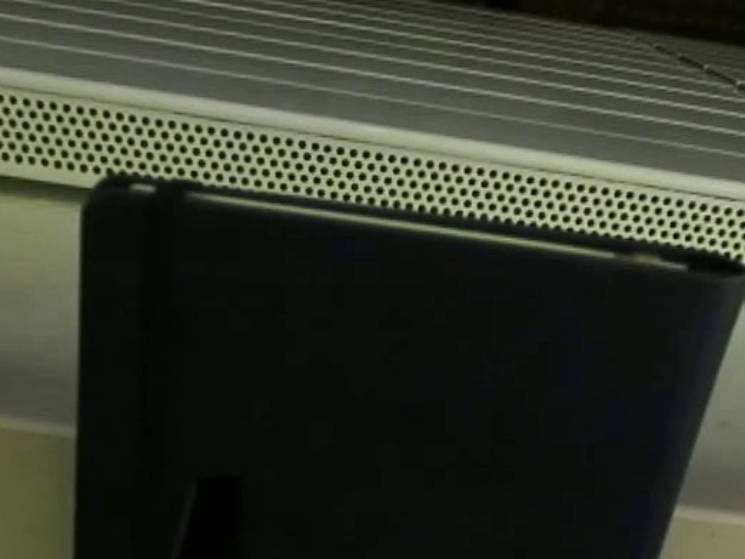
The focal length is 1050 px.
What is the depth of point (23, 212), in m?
0.41
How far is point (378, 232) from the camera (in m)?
0.22
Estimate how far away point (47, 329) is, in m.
0.31
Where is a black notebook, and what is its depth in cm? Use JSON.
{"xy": [436, 376], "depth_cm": 23.1}
